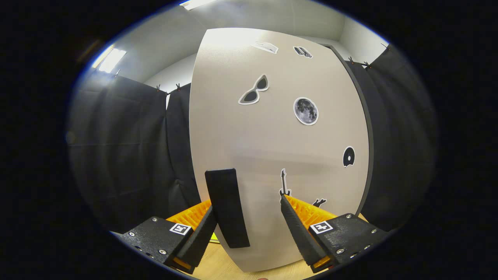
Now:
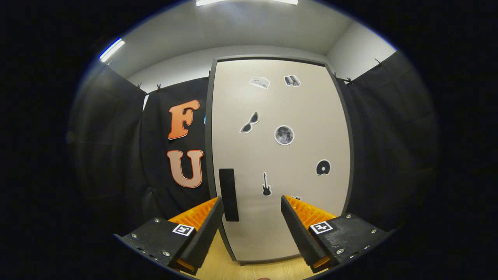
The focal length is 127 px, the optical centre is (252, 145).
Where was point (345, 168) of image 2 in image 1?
[363, 161]
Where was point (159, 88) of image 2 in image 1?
[179, 87]
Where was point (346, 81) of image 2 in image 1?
[364, 65]
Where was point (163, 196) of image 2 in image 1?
[189, 187]
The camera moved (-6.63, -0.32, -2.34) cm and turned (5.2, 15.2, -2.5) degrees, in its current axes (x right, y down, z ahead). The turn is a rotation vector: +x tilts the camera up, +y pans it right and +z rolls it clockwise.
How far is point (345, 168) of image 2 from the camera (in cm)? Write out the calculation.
Match in image 1: (363, 161)
Lens distortion: too large to triangulate
Estimated depth ≈ 25.5 cm
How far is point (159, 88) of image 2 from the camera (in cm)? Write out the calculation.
Match in image 1: (179, 87)
Lens distortion: too large to triangulate
Estimated depth ≈ 83.9 cm
